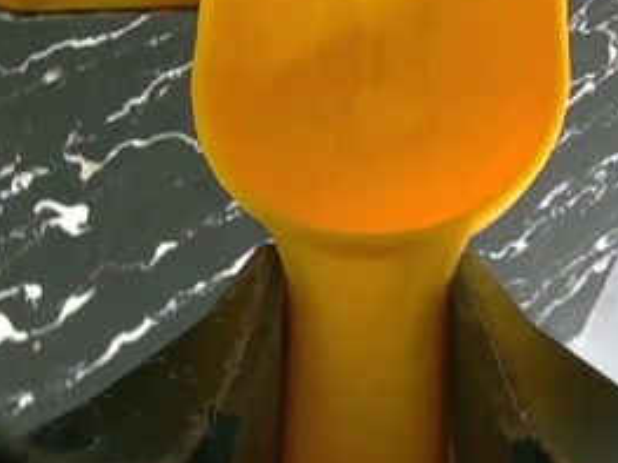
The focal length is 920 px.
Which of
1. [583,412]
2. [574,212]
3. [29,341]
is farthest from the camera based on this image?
[574,212]

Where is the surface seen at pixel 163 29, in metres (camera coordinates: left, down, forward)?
(0.040, -0.055, 0.251)

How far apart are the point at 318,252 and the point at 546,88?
0.117 ft

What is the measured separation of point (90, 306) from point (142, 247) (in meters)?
0.027

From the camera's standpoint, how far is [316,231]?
11.3cm

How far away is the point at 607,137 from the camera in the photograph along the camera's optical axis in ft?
1.730

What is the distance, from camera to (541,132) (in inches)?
4.48

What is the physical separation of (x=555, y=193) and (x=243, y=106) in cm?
44.7

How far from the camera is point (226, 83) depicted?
0.381 feet

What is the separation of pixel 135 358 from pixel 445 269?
0.130 ft

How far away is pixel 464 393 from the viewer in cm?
11.1

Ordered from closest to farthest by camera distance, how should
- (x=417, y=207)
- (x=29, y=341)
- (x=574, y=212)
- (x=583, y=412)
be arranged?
1. (x=583, y=412)
2. (x=417, y=207)
3. (x=29, y=341)
4. (x=574, y=212)

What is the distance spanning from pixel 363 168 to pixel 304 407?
3.1 cm

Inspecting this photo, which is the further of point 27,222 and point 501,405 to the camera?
point 27,222

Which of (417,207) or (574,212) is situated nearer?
(417,207)

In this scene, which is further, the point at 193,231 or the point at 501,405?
the point at 193,231

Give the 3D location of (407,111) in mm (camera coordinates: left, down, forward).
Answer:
(-12, -15, 113)

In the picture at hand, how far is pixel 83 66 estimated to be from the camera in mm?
244

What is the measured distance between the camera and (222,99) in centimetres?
11.6

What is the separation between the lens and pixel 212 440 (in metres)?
0.082

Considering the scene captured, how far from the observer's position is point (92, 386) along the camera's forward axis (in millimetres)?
92

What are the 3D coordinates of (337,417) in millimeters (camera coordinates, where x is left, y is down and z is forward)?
(-4, 23, 116)
